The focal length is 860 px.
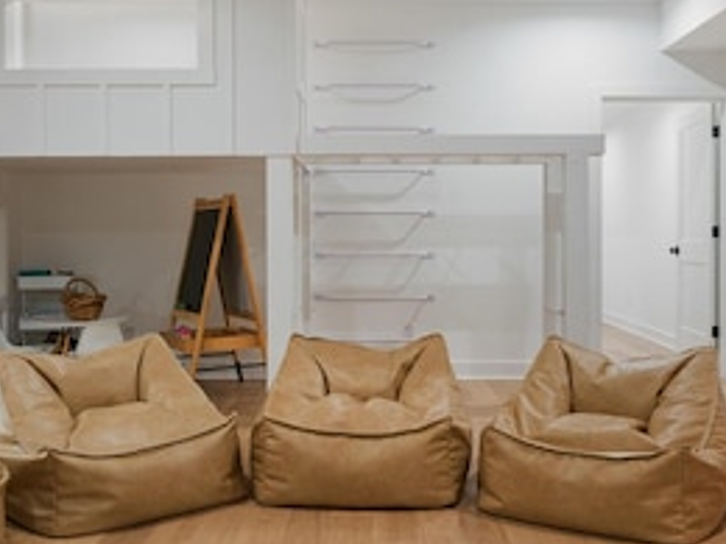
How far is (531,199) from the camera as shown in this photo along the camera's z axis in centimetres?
670

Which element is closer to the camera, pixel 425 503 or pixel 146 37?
pixel 425 503

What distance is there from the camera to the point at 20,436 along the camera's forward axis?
343 centimetres

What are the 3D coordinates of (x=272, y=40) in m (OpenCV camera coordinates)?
(-0.55, -1.42, 5.18)

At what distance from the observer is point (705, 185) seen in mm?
6896

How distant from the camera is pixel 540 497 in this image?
3321 millimetres

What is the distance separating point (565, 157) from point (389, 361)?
1920 millimetres

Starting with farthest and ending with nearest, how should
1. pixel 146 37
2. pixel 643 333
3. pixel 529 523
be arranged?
pixel 643 333
pixel 146 37
pixel 529 523

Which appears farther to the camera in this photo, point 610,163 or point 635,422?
point 610,163

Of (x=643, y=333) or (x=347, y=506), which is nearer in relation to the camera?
(x=347, y=506)

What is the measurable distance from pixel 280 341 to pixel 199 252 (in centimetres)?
109

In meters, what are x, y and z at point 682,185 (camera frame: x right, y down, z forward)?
(2.87, -0.78, 7.56)

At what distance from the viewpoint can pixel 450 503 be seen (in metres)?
3.59

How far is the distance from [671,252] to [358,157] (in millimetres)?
3935

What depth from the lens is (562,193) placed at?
5.29m

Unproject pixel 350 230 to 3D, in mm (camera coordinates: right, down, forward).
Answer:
(-91, -338, 6695)

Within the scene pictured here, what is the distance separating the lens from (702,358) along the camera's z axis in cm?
360

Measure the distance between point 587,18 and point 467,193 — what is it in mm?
1704

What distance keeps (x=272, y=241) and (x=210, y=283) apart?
615 mm

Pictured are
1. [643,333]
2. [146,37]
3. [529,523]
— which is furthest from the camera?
[643,333]

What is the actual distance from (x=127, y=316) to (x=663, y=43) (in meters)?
4.71

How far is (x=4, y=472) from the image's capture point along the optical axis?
309 cm

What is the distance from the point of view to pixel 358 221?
6.70 m
